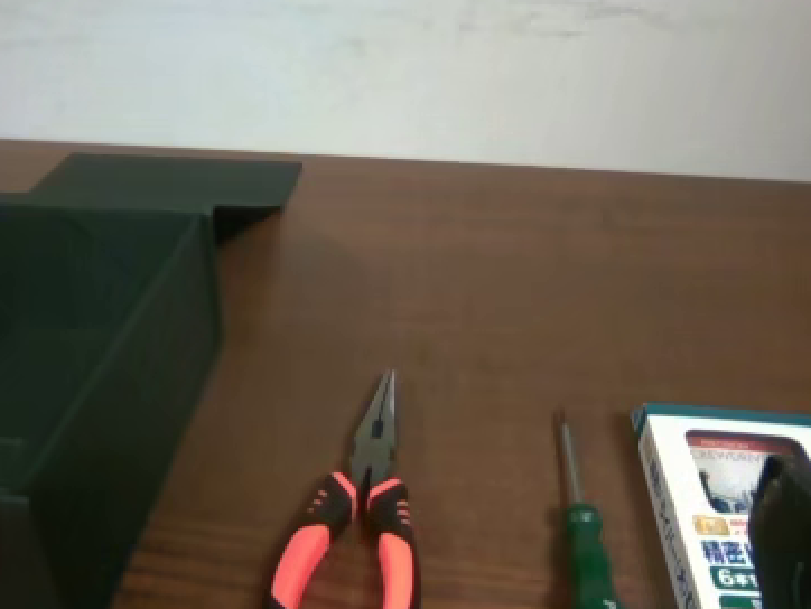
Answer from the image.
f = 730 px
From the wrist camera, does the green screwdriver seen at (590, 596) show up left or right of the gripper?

For the green screwdriver seen at (590, 596), it's right.

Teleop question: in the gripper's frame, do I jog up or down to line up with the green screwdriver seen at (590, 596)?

For pointing at the green screwdriver seen at (590, 596), the required vertical shift in gripper coordinates is down.

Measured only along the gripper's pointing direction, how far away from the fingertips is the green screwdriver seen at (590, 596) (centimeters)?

Looks like 10.8 cm.

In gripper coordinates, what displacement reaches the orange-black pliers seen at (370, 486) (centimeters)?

Move the gripper 0.5 cm left, 15.2 cm down and 15.8 cm forward.

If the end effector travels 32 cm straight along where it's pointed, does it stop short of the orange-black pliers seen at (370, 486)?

No.

